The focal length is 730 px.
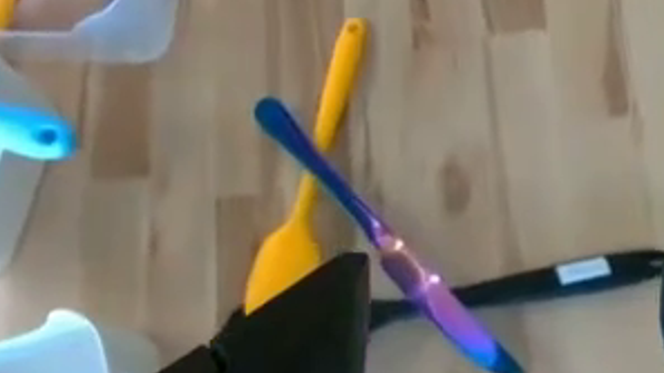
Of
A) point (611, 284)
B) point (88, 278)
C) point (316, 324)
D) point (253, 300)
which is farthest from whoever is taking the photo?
point (88, 278)

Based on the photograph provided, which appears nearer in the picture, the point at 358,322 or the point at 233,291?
the point at 358,322

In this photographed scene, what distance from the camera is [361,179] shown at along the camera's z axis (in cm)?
45.8

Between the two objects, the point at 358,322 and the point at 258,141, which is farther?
the point at 258,141

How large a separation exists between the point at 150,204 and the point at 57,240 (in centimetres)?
6.4

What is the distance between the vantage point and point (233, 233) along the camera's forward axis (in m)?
0.468

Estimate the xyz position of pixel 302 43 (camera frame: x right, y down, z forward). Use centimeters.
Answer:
(-1.7, -9.5, 48.7)

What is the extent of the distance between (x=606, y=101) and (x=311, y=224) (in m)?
0.200

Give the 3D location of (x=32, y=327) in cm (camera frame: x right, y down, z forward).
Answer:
(-18.2, 8.7, 48.3)

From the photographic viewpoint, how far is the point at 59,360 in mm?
464

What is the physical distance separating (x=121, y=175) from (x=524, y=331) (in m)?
0.274

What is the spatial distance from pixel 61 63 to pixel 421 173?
0.258 metres

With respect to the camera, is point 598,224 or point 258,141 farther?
point 258,141

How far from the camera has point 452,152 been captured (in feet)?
1.473

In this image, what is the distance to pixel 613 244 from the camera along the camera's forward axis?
41.5 cm

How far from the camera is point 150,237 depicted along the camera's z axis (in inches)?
18.90

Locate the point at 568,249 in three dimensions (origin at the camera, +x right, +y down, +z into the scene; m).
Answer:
(0.143, 0.038, 0.420)

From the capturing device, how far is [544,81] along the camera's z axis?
0.446 metres

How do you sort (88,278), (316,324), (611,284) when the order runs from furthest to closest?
(88,278) → (611,284) → (316,324)

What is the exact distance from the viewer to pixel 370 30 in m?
0.479

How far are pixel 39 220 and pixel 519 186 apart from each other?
308mm

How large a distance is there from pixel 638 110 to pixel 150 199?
314 millimetres

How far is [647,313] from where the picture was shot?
1.320 feet
